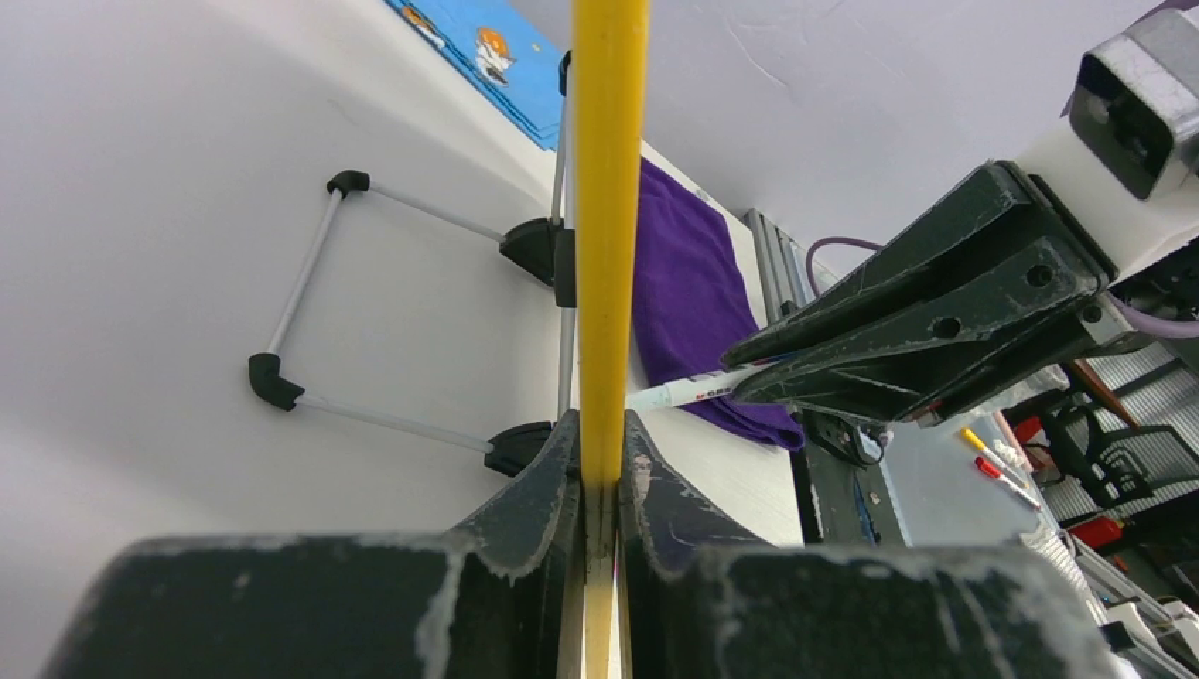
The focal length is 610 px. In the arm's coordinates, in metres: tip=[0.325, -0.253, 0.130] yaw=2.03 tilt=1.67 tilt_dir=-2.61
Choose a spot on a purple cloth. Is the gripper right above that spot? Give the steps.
Purple cloth: at (693, 318)
Where the gripper would land: (402, 601)
Error right in the image ≈ 0.167 m
Error up in the image ≈ 0.255 m
Image right, in the arm's axes = (cos(yaw), sin(yaw)) = (cos(2.03), sin(2.03)) = (-0.443, 0.896)
Image up, in the arm's axes = (-sin(yaw), cos(yaw)) = (-0.896, -0.443)
Move = error right × image right + error up × image up = 0.167 × (-0.443, 0.896) + 0.255 × (-0.896, -0.443) = (-0.302, 0.037) m
Target = tip + move = (0.325, -0.253) + (-0.302, 0.037) = (0.023, -0.216) m
Length of the move = √((-0.302)² + 0.037²) = 0.304 m
Lined up (within 0.02 m)? 0.304 ≥ 0.02, so no
